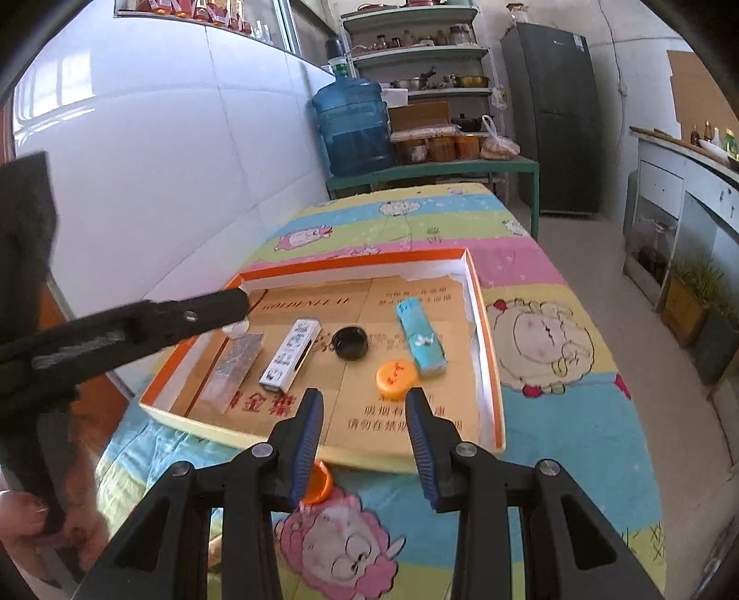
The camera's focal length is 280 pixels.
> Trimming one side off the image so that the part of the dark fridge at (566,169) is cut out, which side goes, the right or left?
right
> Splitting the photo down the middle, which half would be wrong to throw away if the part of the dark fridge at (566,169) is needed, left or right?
right
